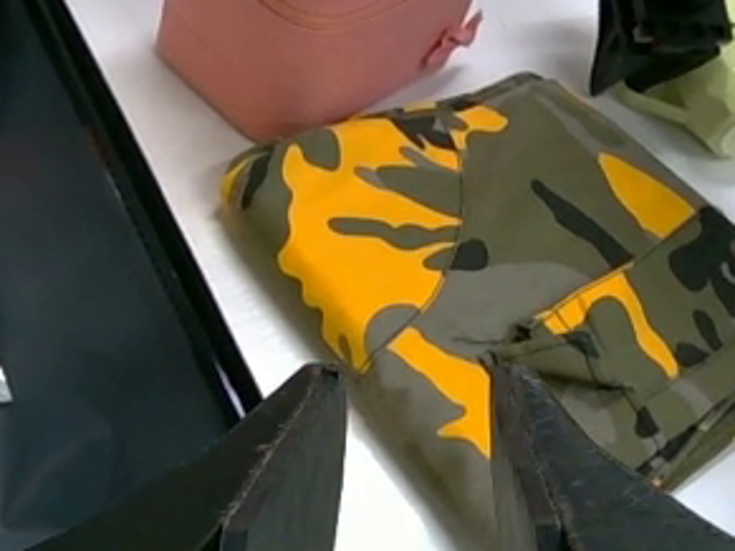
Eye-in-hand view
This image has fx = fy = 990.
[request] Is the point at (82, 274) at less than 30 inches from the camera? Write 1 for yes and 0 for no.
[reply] 1
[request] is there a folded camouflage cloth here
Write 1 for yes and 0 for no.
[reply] 1
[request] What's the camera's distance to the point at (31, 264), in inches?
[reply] About 18.0 inches.
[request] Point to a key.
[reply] I don't see any key in this image.
